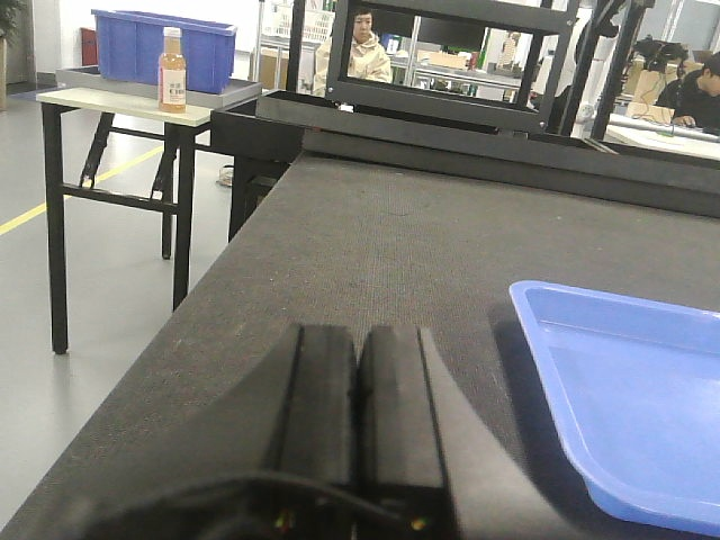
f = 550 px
Estimate the camera's range to the glossy periwinkle-blue plastic tray at (630, 394). I need it in cm. A rough figure will do. Number only.

40

Estimate the camera's range to the spot at pixel (275, 276). I need it in cm. A rough figure will do. Number only.

50

Estimate the camera's range to the spot at pixel (230, 483). I need it in cm. A rough figure will do. Number only.

6

Estimate the camera's range to the spot at pixel (344, 357). I need it in cm. A rough figure will do. Number only.

10

Estimate the camera's range to the spot at pixel (336, 26). I need it in cm. A rough figure will do. Number only.

145

